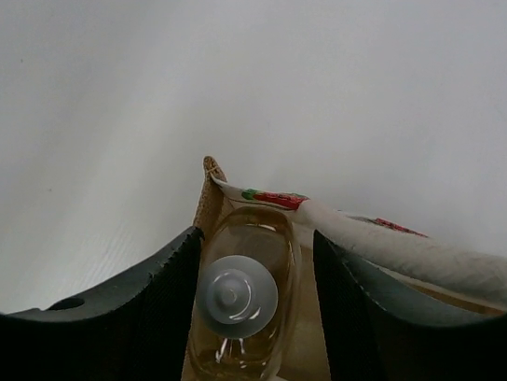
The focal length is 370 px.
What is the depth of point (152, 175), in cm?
34.4
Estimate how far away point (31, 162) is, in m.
0.35
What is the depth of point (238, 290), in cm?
14.1
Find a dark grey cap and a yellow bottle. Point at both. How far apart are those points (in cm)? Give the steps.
Dark grey cap: pixel (237, 289), depth ≈ 14.1 cm
Yellow bottle: pixel (249, 275), depth ≈ 14.6 cm
Gap across the image ≈ 0.6 cm
Depth gap = 14.6 − 14.1 = 0.5 cm
Distance = √(gap across the image² + depth gap²) = √(0.6² + 0.5²) = 0.8 cm
